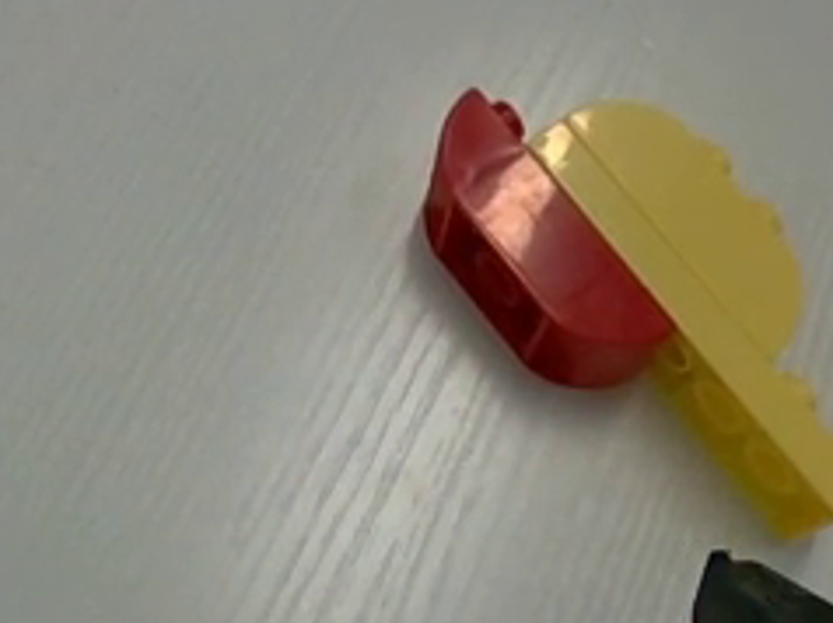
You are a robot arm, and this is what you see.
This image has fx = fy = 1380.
the depth at the red lego located at column 530, row 253? Roughly 263 mm.
Check the length of the red lego located at column 530, row 253. Roughly 60 mm.
Looking at this photo, what's the depth of the yellow lego located at column 715, row 306? Roughly 262 mm.
